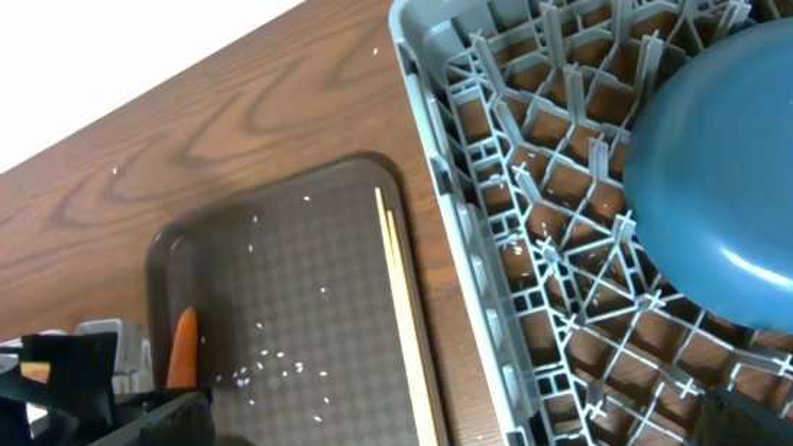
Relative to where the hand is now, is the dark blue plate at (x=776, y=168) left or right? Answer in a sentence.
For alignment with the dark blue plate at (x=776, y=168), the direction of travel is right.
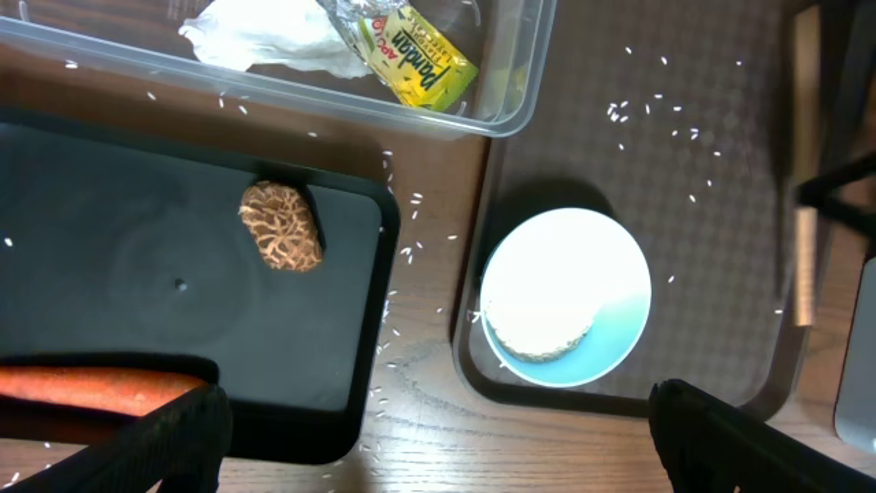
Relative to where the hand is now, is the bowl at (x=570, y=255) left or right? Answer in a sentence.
For alignment with the bowl at (x=570, y=255), the direction of travel is right.
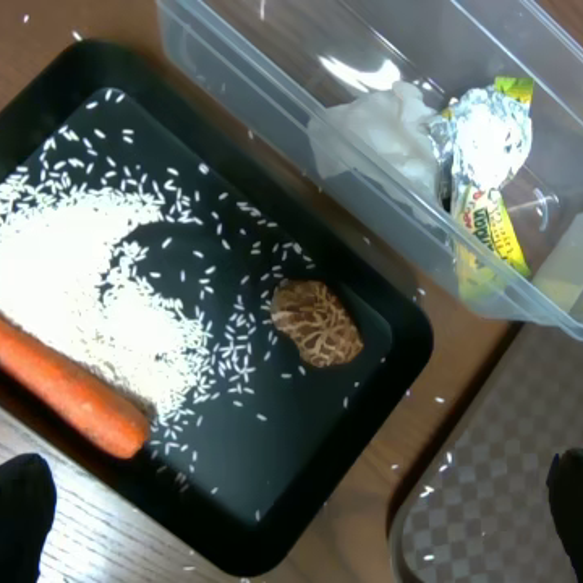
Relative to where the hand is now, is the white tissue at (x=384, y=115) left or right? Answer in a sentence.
For alignment with the white tissue at (x=384, y=115), the direction of travel is right.
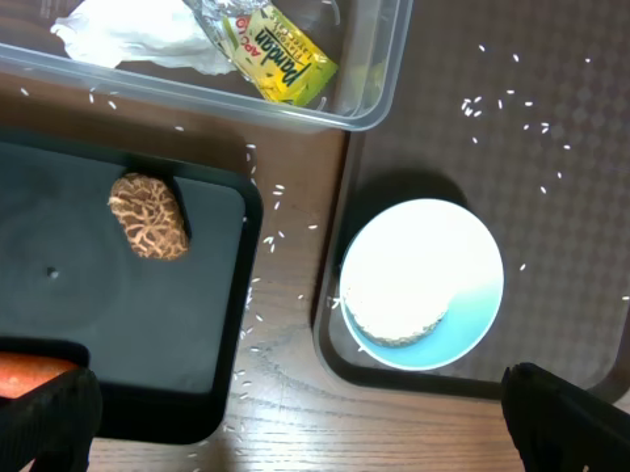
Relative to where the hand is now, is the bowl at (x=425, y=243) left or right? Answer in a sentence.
For alignment with the bowl at (x=425, y=243), the direction of travel is right.
